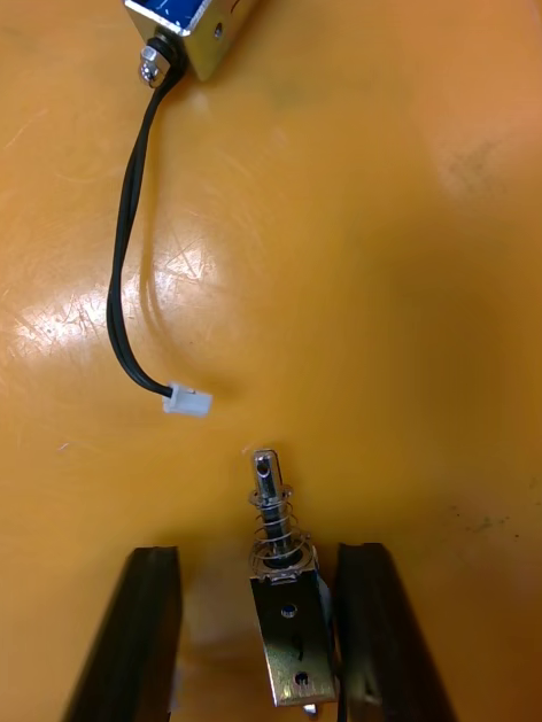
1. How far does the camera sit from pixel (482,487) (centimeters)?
10.3 cm
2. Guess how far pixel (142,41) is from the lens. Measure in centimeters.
9.1 cm
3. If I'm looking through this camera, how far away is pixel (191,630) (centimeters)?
10.7 cm
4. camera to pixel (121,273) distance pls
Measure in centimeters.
9.0 cm
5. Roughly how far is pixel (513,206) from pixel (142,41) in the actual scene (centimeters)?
8.6 cm
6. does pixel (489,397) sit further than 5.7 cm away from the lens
Yep
